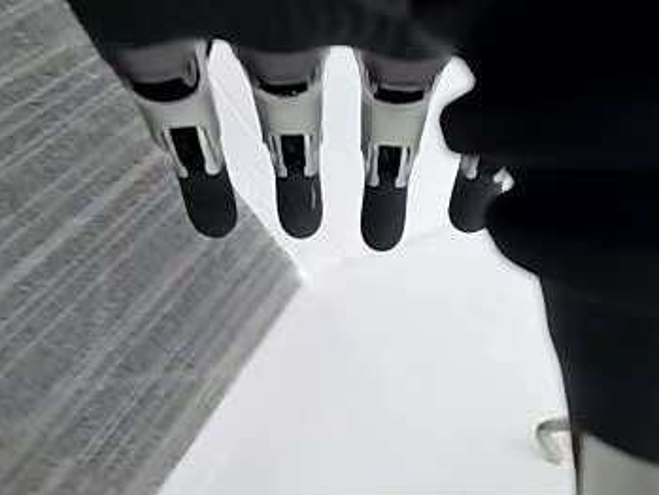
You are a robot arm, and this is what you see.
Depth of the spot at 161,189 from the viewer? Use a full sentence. The distance from the camera to the spot at 161,189 is 82 cm.
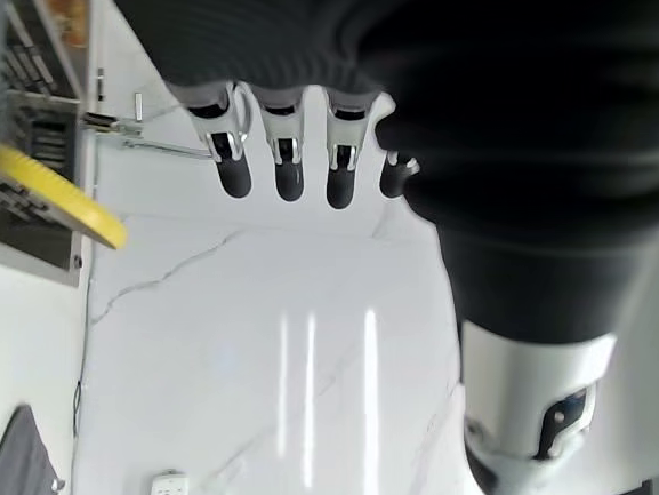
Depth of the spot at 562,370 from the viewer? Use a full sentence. The distance from the camera to the spot at 562,370 is 6 cm.
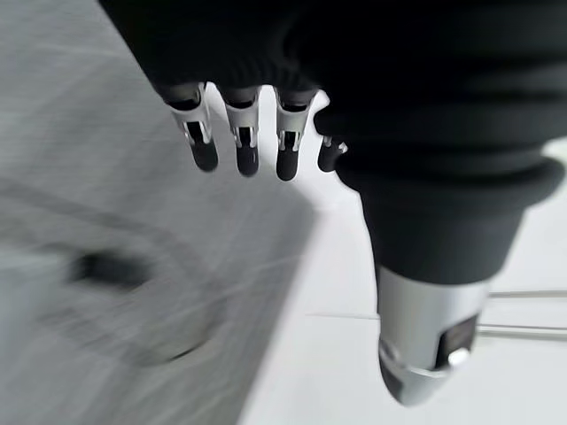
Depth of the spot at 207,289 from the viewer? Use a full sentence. The distance from the camera to the spot at 207,289 is 70 cm.
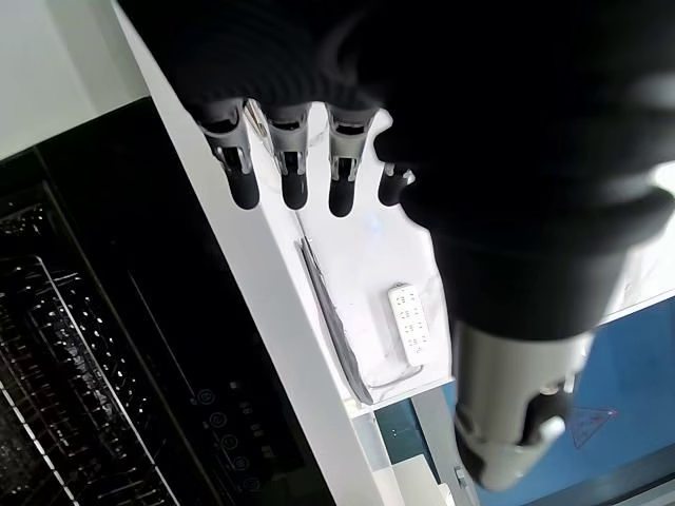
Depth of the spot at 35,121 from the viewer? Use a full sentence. The distance from the camera to the spot at 35,121 is 26 cm.
